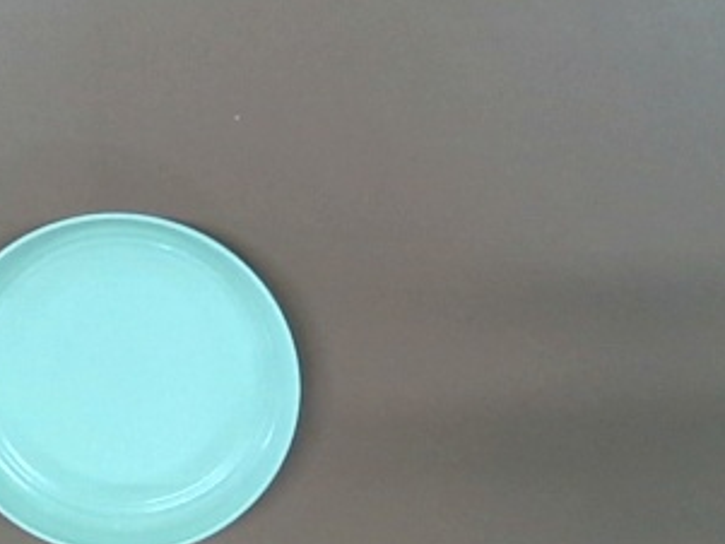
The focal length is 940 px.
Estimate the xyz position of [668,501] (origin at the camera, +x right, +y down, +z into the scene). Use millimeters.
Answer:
(177, 135, 577)

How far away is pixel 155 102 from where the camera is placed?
49.0cm

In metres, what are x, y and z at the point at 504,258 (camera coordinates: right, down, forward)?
(0.076, -0.007, 0.532)

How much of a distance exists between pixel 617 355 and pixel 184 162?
0.875 ft

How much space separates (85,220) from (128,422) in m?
0.123

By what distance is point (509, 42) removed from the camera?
507mm

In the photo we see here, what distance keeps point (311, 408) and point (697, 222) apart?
235 millimetres

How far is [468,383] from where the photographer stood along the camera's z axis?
0.545 meters

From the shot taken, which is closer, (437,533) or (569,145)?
(569,145)

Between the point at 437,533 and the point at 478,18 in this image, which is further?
the point at 437,533

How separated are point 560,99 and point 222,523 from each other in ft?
0.976

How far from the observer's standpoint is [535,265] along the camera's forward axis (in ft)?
1.757

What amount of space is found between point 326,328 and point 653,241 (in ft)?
0.609

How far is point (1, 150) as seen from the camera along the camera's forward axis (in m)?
0.484

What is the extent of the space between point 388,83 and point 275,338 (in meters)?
0.150

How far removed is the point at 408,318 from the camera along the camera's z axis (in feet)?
1.746

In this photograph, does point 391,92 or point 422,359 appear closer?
point 391,92

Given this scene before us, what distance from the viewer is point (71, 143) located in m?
0.488

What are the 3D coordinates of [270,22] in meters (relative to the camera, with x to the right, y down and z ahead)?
(-0.049, -0.131, 0.489)

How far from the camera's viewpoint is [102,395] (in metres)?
0.517

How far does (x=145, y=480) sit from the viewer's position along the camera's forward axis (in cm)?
52.9
